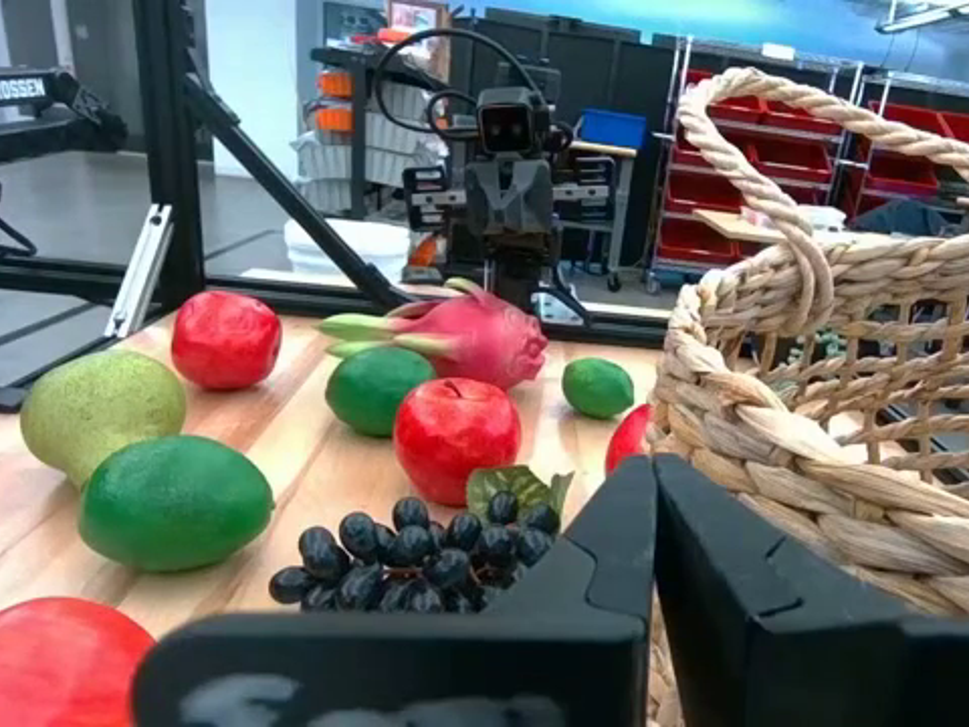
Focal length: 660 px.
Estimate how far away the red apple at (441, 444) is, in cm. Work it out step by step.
True span ≈ 7.5 cm
Edge pixels: (408, 474), (501, 392)
Span in the image = √((501 − 408)² + (474 − 392)²) = 124 px
Depth = focal length × true span / span in the image = 660 × 7.5 / 124 = 39.9 cm
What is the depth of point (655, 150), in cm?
428.0
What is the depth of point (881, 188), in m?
4.194
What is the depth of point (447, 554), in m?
0.305
